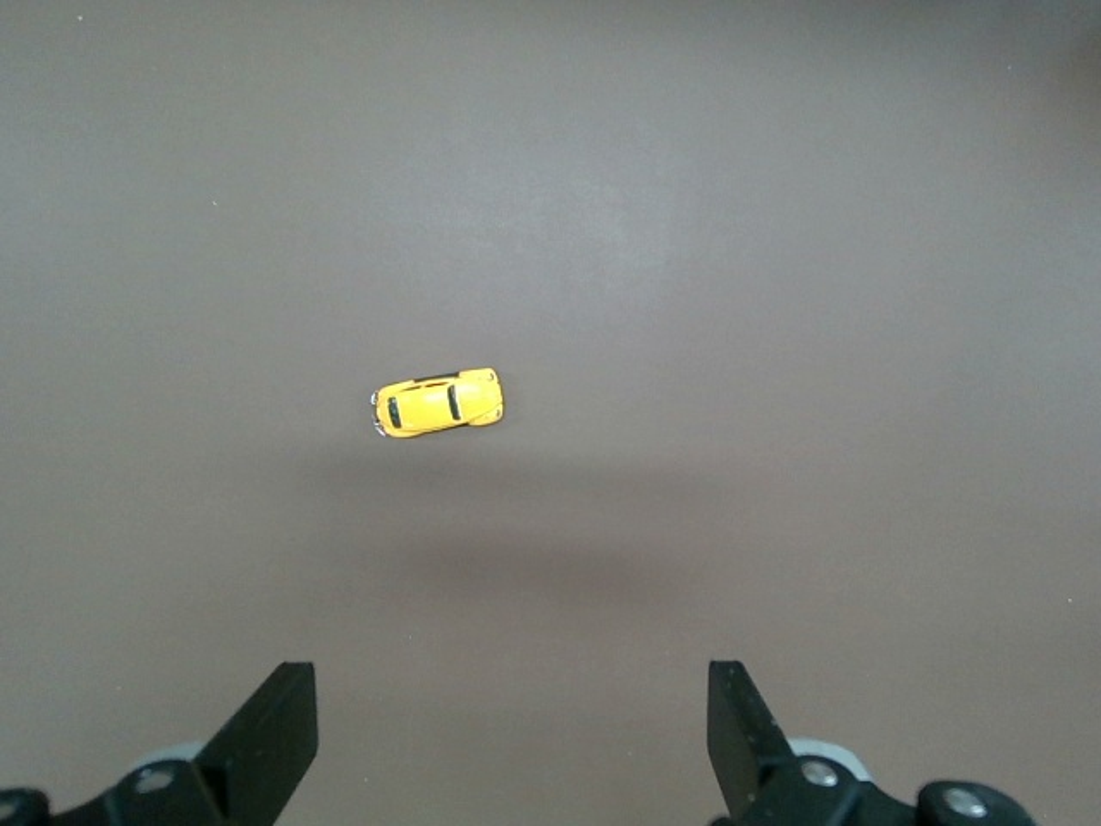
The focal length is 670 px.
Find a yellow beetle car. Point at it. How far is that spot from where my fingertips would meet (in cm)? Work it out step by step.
Where the fingertips would meet: pixel (514, 672), depth ~ 16.4 cm
Yellow beetle car: pixel (410, 408), depth ~ 54.0 cm
Forward = object depth - fingertip depth = 54.0 - 16.4 = 37.6 cm
Right of the fingertips ~ -10.7 cm
Down from the fingertips ~ -7.2 cm
Total distance = sqrt(forward**2 + right**2 + down**2) = sqrt(37.6**2 + (-10.7)**2 + (-7.2)**2) = 39.8 cm
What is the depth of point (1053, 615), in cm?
61.2
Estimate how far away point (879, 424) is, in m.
0.58
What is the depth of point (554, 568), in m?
0.59
